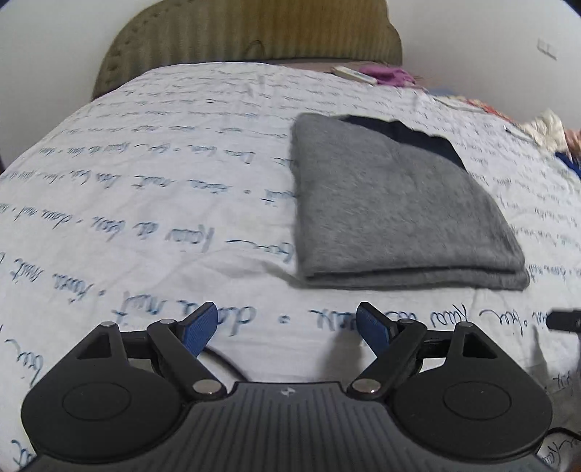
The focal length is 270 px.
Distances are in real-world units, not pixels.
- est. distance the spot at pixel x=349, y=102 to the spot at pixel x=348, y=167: 34.6 cm.
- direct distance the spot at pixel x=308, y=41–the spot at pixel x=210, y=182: 130.1 cm.
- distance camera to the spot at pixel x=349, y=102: 49.4 cm.
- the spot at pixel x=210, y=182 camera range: 25.1 cm.
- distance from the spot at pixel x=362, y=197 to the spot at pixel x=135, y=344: 19.2 cm.
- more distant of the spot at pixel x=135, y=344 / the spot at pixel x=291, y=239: The spot at pixel x=291, y=239.
